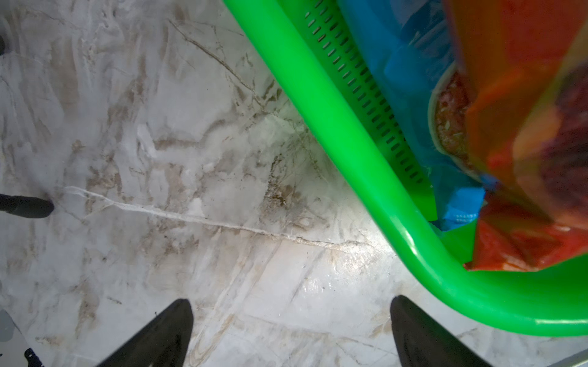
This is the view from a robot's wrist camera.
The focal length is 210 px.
[request] How far from the camera would you say point <309, 99> is? Measure in millimetres. Reply in plain English.
[reply] 77 millimetres.
[request] Which sits in front relative to the camera, point <374, 312> or point <462, 145>? Reply in plain English.
[reply] Going with point <462, 145>.
[request] Which is at a greater distance from the camera, the blue bag at <404, 63> or point <239, 59>? Reply in plain English.
[reply] My answer is point <239, 59>.
[request] Would you say point <52, 156> sits under 300 millimetres away from the camera? Return a boolean.
[reply] true
[request] What's the distance from my viewpoint to point <74, 313>? Measure in millimetres. Reply in plain English.
[reply] I'd estimate 214 millimetres.
[request] If I'm looking through this camera, how far away is point <277, 353>? Measure in millimetres. Reply in plain English.
[reply] Somewhere near 199 millimetres.
